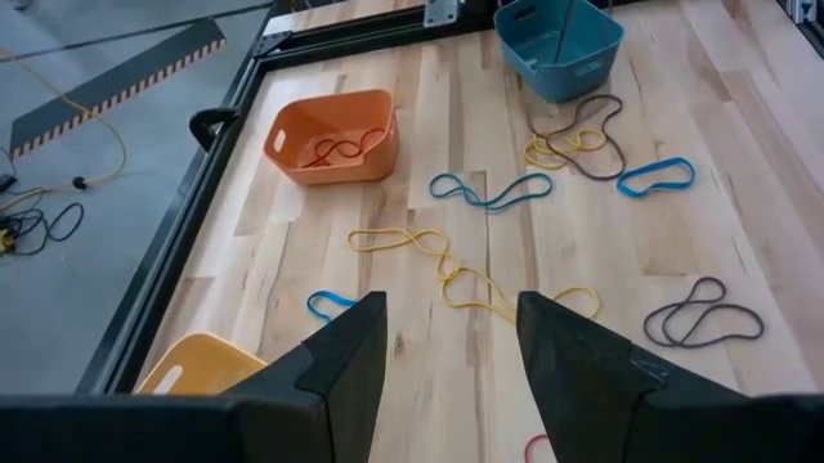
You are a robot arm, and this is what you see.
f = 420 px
The alignment correction needed for the teal basket at (561, 79) in the gripper's own frame is 15.2 cm right and 6.1 cm up.
To bring the tool in line with the yellow basket at (204, 365), nudge it left.
From the viewpoint of this photo, the yellow basket at (204, 365) is 38.3 cm away.
To face the yellow basket at (204, 365) head-on, the arm should shift in its camera frame down.
The approach depth from the fingertips to the teal basket at (561, 79) is about 39.9 cm.
